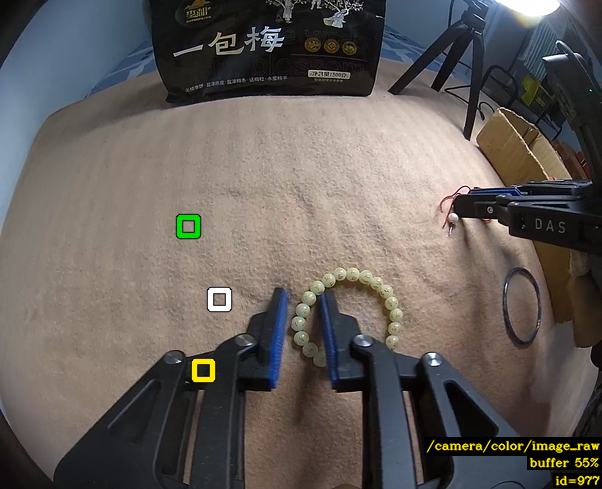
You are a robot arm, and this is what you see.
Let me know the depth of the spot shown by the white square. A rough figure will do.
Approx. 115 millimetres
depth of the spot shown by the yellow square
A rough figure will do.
Approx. 63 millimetres
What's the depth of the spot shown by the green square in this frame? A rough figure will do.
Approx. 132 millimetres
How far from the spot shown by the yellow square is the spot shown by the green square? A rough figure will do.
Approx. 94 millimetres
